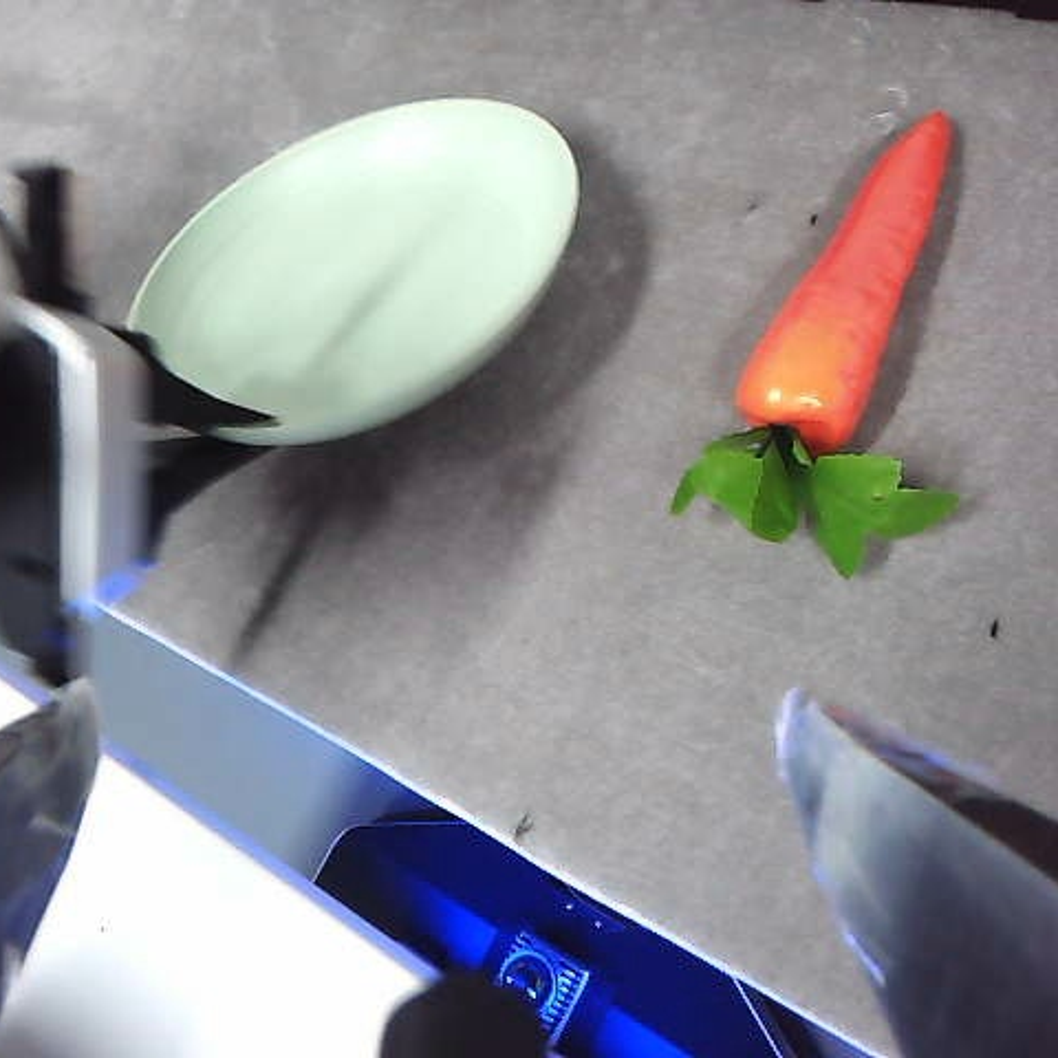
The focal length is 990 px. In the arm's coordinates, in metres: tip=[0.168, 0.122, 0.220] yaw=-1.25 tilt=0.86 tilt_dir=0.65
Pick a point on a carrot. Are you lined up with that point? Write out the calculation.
Carrot: at (810, 375)
Going straight down, the gripper lands at: (678, 873)
Offset right in the image ≈ 0.062 m
Offset up in the image ≈ 0.146 m
Image right, in the arm's axes = (cos(yaw), sin(yaw)) = (cos(-1.25), sin(-1.25)) = (0.315, -0.949)
Image up, in the arm's axes = (-sin(yaw), cos(yaw)) = (0.949, 0.315)
Move = offset right · image right + offset up · image up = 0.062 · (0.315, -0.949) + 0.146 · (0.949, 0.315) = (0.158, -0.013) m
Target = tip + move = (0.168, 0.122) + (0.158, -0.013) = (0.326, 0.109) m
Length of the move = √(0.158² + (-0.013)²) = 0.159 m
Lined up (within 0.02 m)? 0.159 ≥ 0.02, so no
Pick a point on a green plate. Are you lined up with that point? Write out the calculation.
Green plate: at (369, 265)
Going straight down, the gripper lands at: (678, 873)
Offset right in the image ≈ -0.109 m
Offset up in the image ≈ 0.255 m
Image right, in the arm's axes = (cos(yaw), sin(yaw)) = (cos(-1.25), sin(-1.25)) = (0.315, -0.949)
Image up, in the arm's axes = (-sin(yaw), cos(yaw)) = (0.949, 0.315)
Move = offset right · image right + offset up · image up = -0.109 · (0.315, -0.949) + 0.255 · (0.949, 0.315) = (0.208, 0.184) m
Target = tip + move = (0.168, 0.122) + (0.208, 0.184) = (0.376, 0.306) m
Length of the move = √(0.208² + 0.184²) = 0.278 m
Lined up (within 0.02 m)? 0.278 ≥ 0.02, so no
